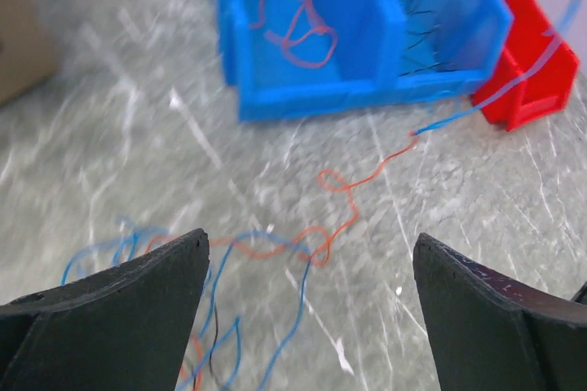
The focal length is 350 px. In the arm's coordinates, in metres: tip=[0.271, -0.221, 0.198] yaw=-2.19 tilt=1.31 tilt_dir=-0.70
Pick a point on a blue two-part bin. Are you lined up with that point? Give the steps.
Blue two-part bin: at (418, 49)
Spot straight below the gripper: (256, 295)
Offset right in the image ≈ 0.185 m
Offset up in the image ≈ 0.330 m
Image right, in the arm's axes = (cos(yaw), sin(yaw)) = (cos(-2.19), sin(-2.19)) = (-0.580, -0.814)
Image up, in the arm's axes = (-sin(yaw), cos(yaw)) = (0.814, -0.580)
Move = offset right × image right + offset up × image up = 0.185 × (-0.580, -0.814) + 0.330 × (0.814, -0.580) = (0.161, -0.342) m
Target = tip + move = (0.271, -0.221) + (0.161, -0.342) = (0.432, -0.563) m
Distance to move = √(0.161² + (-0.342)²) = 0.378 m
Lined up (within 0.02 m)? 0.378 ≥ 0.02, so no
